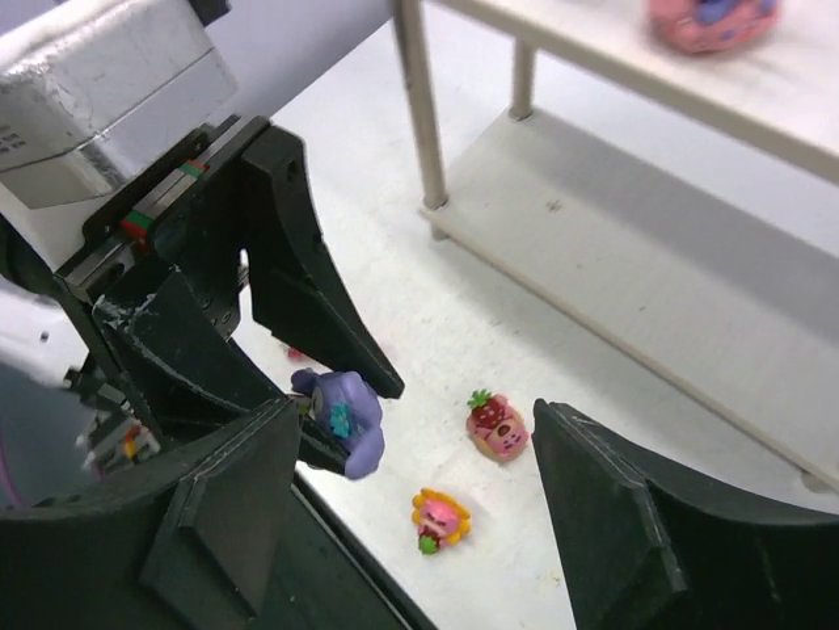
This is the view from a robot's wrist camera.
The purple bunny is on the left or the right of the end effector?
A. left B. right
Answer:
A. left
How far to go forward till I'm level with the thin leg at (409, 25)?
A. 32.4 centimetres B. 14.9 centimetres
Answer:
A. 32.4 centimetres
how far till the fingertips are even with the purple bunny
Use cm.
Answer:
2.2 centimetres
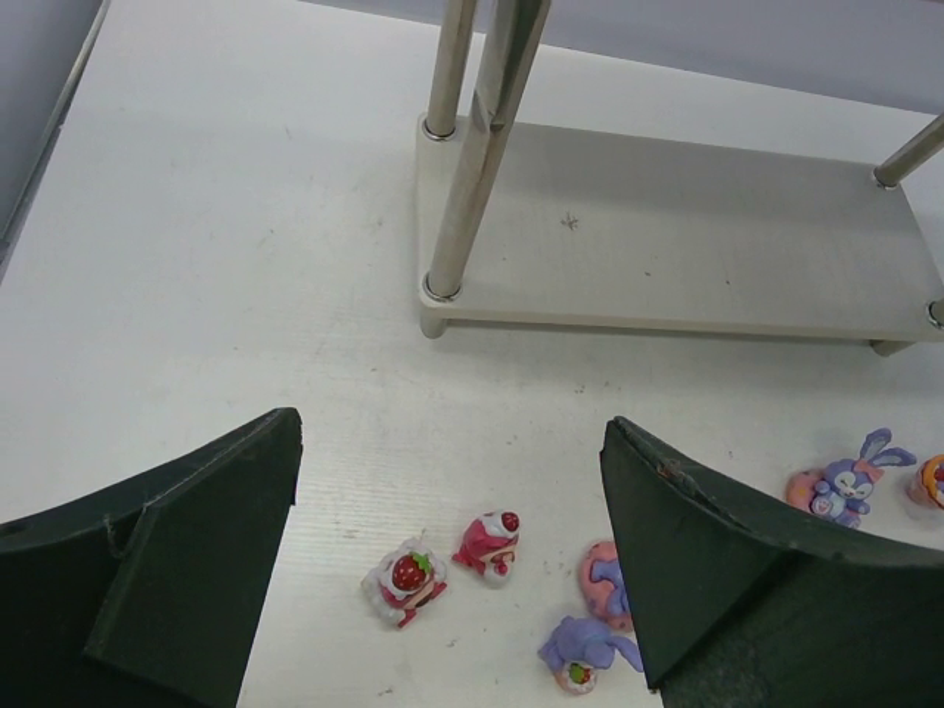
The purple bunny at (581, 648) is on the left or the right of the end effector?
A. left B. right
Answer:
B. right
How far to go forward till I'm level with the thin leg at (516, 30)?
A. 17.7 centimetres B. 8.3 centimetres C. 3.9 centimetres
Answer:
A. 17.7 centimetres
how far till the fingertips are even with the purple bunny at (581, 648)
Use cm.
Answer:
0.9 centimetres
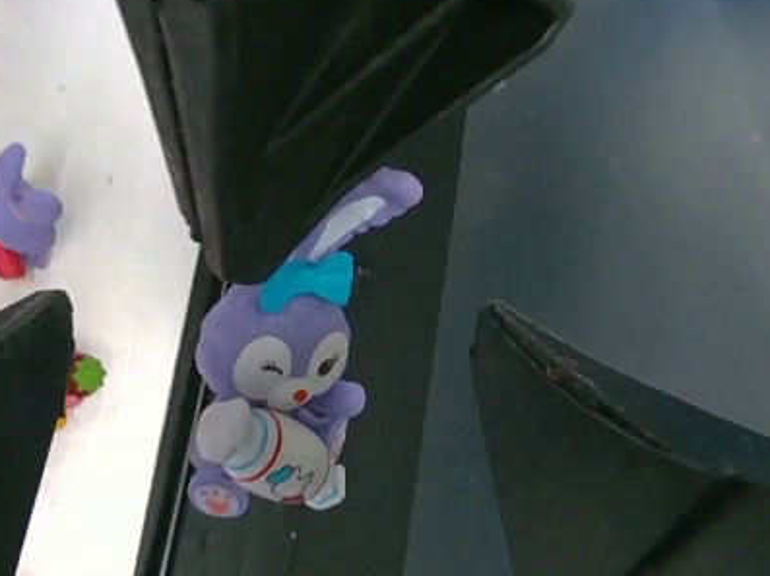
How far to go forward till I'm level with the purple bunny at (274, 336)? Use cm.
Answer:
0.6 centimetres
